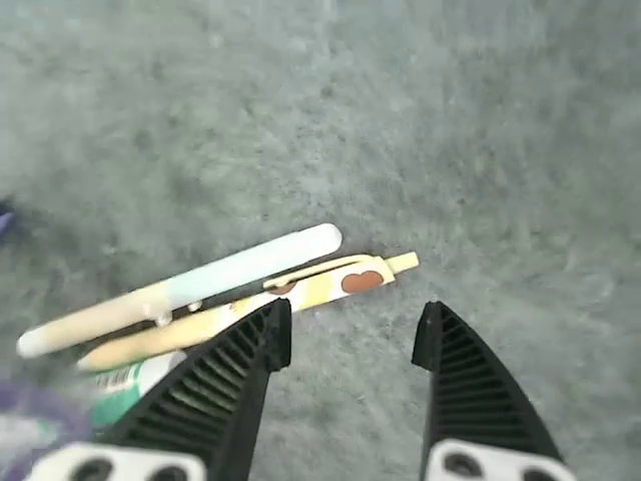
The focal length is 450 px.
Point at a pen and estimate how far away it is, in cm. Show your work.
Pixel: (342, 278)
Opposite edges: (81, 360), (415, 254)
Span in the image = √((415 − 81)² + (360 − 254)²) = 350 px
Real span ≈ 13.9 cm
Distance = focal length × real span ÷ span in the image = 450 × 13.9 ÷ 350 = 17.9 cm
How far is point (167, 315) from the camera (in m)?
0.180
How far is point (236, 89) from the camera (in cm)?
17.8
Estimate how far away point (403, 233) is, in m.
0.169
